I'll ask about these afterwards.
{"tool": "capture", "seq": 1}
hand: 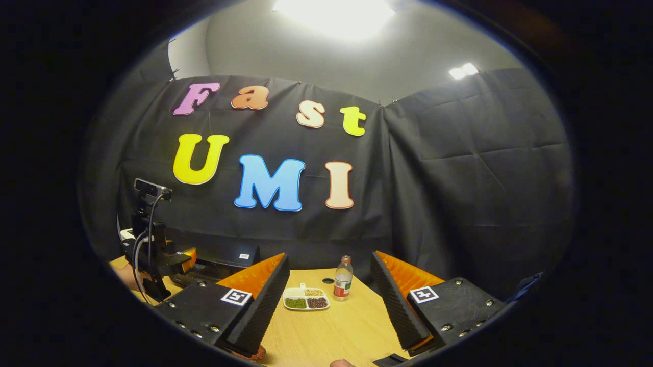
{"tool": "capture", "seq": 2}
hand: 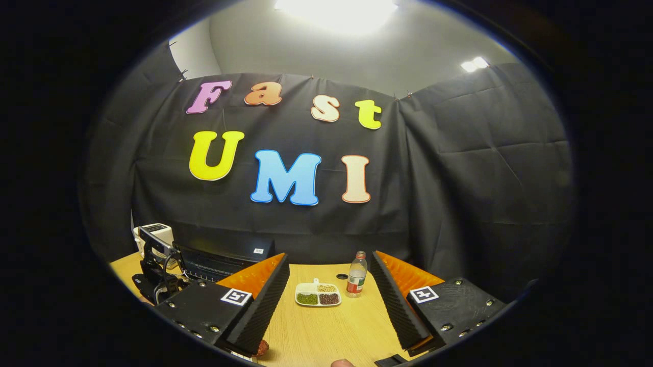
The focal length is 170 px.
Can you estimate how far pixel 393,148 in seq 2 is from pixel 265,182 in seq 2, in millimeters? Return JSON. {"result_mm": 771}
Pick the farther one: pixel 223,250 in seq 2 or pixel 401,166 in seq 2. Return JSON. {"result": "pixel 401,166 in seq 2"}
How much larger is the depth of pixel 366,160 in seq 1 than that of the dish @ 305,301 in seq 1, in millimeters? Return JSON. {"result_mm": 538}
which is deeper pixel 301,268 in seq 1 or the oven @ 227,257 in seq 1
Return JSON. {"result": "pixel 301,268 in seq 1"}
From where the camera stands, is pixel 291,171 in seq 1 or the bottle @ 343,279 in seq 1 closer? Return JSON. {"result": "bottle @ 343,279 in seq 1"}
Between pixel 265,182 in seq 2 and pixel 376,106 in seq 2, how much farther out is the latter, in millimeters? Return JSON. {"result_mm": 249}
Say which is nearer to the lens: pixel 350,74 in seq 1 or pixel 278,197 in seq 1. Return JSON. {"result": "pixel 278,197 in seq 1"}
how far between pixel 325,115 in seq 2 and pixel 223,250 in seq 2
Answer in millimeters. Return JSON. {"result_mm": 875}
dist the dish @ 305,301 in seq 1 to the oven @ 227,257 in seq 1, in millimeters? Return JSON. {"result_mm": 292}
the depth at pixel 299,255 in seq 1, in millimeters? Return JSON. {"result_mm": 717}
